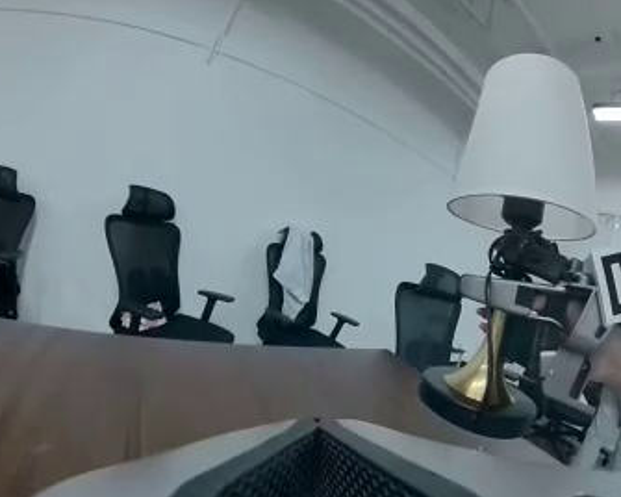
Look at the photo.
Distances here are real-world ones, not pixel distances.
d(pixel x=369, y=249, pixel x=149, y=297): 1.68 m
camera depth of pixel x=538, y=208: 0.23 m
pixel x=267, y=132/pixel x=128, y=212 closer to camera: Pixel x=128, y=212
